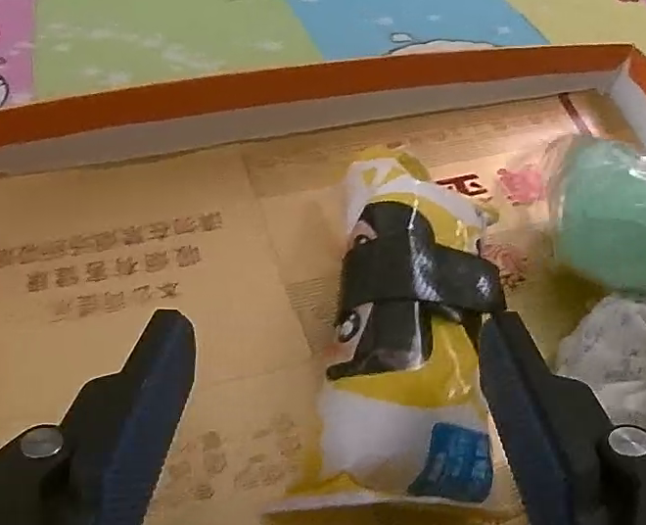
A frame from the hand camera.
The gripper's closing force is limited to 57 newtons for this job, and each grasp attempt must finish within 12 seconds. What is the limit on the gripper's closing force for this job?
The gripper's closing force is limited to 57 newtons.

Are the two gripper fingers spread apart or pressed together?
Spread apart

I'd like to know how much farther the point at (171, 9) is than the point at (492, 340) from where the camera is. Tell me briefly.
Looks like 6.4 inches.

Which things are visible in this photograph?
The photograph shows a shallow box with an orange rim, a yellow and white packet with a black strap across it, a pale green rounded item, a crumpled whitish item, a colorful patterned surface and two dark gripper fingers.

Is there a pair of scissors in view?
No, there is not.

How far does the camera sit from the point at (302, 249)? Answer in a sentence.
It's about 7.7 inches away.

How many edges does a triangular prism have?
Nine edges

